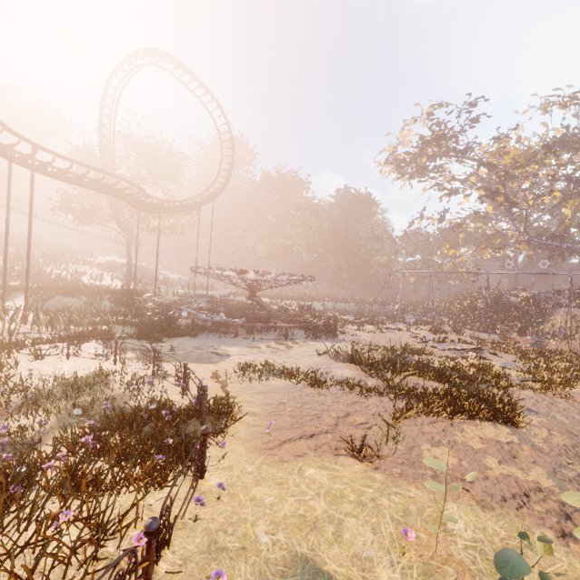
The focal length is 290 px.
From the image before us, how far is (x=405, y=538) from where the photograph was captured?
4.28 metres

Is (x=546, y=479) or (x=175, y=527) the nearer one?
(x=175, y=527)

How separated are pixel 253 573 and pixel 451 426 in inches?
258

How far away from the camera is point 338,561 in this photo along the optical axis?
3.83m

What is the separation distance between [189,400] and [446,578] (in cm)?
648

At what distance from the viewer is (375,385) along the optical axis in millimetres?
10828

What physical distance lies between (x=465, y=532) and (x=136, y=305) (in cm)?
2835

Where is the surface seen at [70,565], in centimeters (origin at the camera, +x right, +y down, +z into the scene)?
(-237, 296, 313)

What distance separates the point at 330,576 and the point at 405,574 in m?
1.01

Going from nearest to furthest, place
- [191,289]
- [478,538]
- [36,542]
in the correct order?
[36,542] < [478,538] < [191,289]

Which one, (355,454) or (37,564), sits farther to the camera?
(355,454)

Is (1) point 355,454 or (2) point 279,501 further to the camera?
(1) point 355,454

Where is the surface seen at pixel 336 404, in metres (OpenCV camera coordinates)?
(1.42, 3.46, 8.83)

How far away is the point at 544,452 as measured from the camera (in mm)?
7047

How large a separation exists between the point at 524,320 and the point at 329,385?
2977 cm

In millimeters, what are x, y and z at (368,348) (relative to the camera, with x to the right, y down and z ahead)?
(3482, 2599, 12883)

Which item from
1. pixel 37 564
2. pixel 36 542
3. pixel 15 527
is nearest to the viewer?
pixel 37 564

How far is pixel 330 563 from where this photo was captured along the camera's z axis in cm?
379

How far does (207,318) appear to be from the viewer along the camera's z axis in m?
18.7

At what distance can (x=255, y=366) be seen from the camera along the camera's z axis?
1121 centimetres

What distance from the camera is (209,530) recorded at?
399cm

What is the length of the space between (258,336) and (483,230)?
55959mm

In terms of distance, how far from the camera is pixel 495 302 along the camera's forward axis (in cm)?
3269
